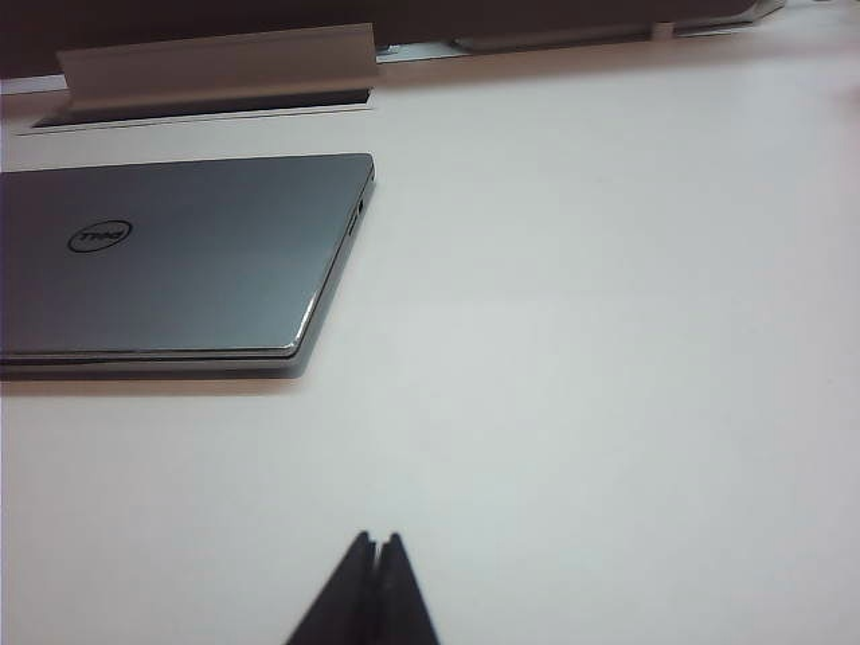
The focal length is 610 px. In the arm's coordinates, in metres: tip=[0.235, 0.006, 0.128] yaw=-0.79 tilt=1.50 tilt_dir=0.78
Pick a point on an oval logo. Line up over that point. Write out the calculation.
Oval logo: at (100, 235)
Where the gripper would land: below the picture
Error right in the picture ≈ -0.223 m
Error up in the picture ≈ 0.295 m
Picture right, in the arm's axes = (cos(yaw), sin(yaw)) = (cos(-0.79), sin(-0.79)) = (0.704, -0.710)
Picture up, in the arm's axes = (-sin(yaw), cos(yaw)) = (0.710, 0.704)
Move = error right × picture right + error up × picture up = -0.223 × (0.704, -0.710) + 0.295 × (0.710, 0.704) = (0.052, 0.366) m
Goal = tip + move = (0.235, 0.006) + (0.052, 0.366) = (0.287, 0.372) m
Length of the move = √(0.052² + 0.366²) = 0.370 m
Lined up to begin with (within 0.02 m)? 0.370 ≥ 0.02, so no
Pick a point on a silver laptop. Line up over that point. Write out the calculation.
Silver laptop: at (186, 265)
Where the gripper would land: below the picture
Error right in the picture ≈ -0.151 m
Error up in the picture ≈ 0.251 m
Picture right, in the arm's axes = (cos(yaw), sin(yaw)) = (cos(-0.79), sin(-0.79)) = (0.704, -0.710)
Picture up, in the arm's axes = (-sin(yaw), cos(yaw)) = (0.710, 0.704)
Move = error right × picture right + error up × picture up = -0.151 × (0.704, -0.710) + 0.251 × (0.710, 0.704) = (0.072, 0.284) m
Goal = tip + move = (0.235, 0.006) + (0.072, 0.284) = (0.307, 0.290) m
Length of the move = √(0.072² + 0.284²) = 0.293 m
Lined up to begin with (within 0.02 m)? 0.293 ≥ 0.02, so no
